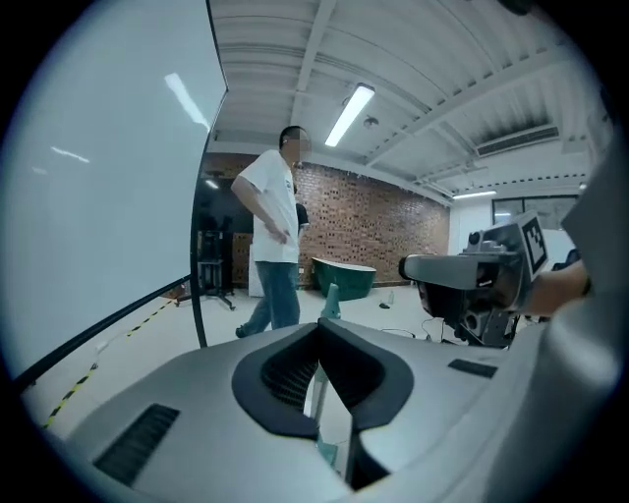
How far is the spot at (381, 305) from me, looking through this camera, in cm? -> It's about 215.1 cm away.
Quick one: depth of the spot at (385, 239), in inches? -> 121.2 in from the camera.
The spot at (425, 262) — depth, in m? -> 0.120 m.
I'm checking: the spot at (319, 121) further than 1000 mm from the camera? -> Yes.
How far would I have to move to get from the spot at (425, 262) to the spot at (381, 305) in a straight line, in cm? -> I'd say 240.8 cm.
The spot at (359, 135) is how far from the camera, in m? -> Depth: 2.100 m.
